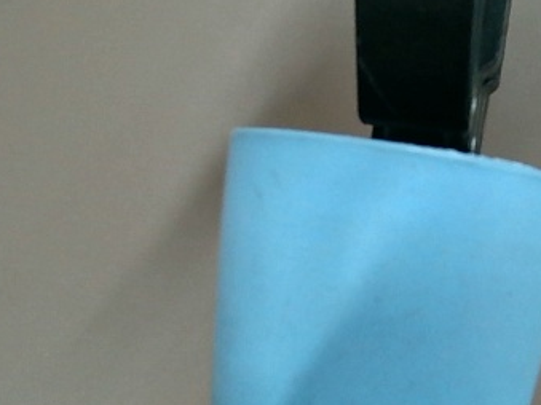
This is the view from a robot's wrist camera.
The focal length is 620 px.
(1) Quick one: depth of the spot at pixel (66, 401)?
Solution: About 42.8 centimeters
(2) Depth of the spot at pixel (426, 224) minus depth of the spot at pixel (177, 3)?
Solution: About -36.5 centimeters
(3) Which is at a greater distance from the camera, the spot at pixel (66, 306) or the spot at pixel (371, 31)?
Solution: The spot at pixel (66, 306)
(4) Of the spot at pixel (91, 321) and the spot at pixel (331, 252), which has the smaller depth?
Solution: The spot at pixel (331, 252)
